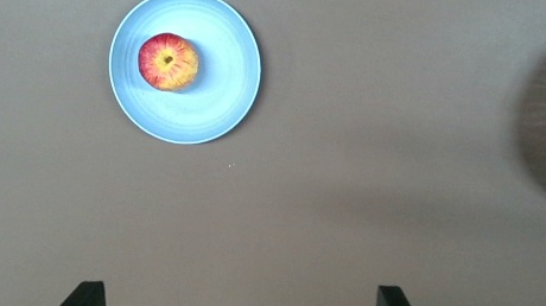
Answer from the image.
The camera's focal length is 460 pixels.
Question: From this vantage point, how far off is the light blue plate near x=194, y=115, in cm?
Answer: 62.7

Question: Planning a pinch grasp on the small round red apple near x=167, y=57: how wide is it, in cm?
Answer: 7.2

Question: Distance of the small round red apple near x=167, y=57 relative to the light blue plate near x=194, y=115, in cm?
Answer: 9.6

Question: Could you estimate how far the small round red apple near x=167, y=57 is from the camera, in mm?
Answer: 562

